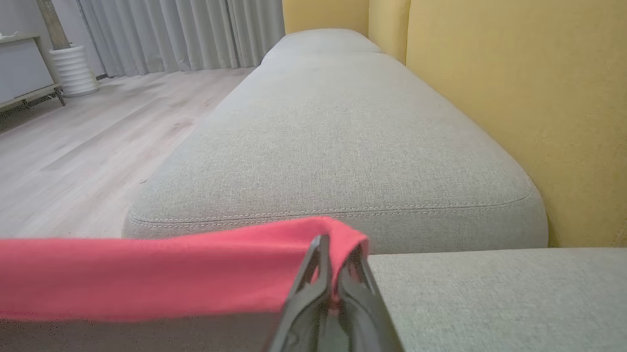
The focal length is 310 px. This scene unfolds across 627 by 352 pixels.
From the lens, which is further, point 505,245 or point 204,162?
point 204,162

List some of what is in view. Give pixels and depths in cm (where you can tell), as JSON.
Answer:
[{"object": "grey sofa seat", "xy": [557, 320], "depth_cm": 16.0}, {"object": "garment", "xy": [117, 273]}]

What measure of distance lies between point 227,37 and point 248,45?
0.21 meters

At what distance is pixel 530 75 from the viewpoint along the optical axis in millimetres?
443

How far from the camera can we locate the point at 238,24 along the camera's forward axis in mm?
3252

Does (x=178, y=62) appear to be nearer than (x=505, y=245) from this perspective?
No

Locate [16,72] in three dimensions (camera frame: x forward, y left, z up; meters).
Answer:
(2.132, 1.920, 0.672)

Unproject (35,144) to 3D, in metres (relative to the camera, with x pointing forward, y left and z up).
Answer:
(1.741, 1.498, 0.168)

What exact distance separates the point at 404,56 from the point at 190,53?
274.1 centimetres

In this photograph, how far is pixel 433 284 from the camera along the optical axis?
19.9 cm

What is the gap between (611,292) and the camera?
18.0 cm

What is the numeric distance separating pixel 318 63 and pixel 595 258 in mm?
900

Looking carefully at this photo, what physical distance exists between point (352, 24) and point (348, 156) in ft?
7.22

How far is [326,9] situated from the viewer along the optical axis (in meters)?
2.33

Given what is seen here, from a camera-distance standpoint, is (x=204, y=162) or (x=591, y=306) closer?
(x=591, y=306)

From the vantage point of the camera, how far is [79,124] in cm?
200.4

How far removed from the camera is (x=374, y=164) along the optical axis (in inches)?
15.57

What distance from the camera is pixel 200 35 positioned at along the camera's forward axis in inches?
130.30
